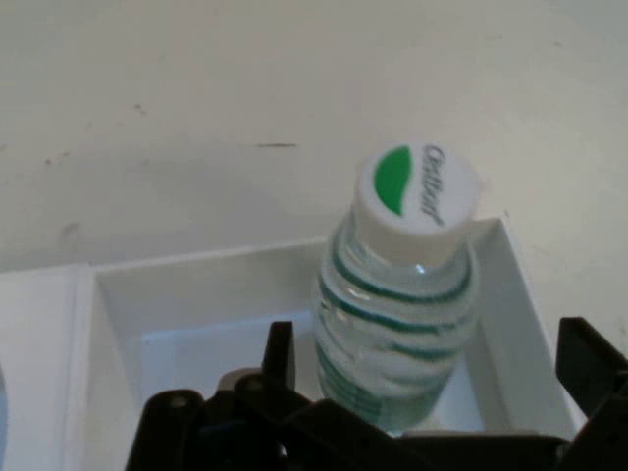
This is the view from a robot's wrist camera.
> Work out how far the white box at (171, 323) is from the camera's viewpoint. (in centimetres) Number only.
32.5
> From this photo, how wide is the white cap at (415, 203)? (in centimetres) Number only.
3.0
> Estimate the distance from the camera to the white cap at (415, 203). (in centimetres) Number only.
15.0
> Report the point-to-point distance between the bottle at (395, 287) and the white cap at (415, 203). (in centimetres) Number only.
3.5
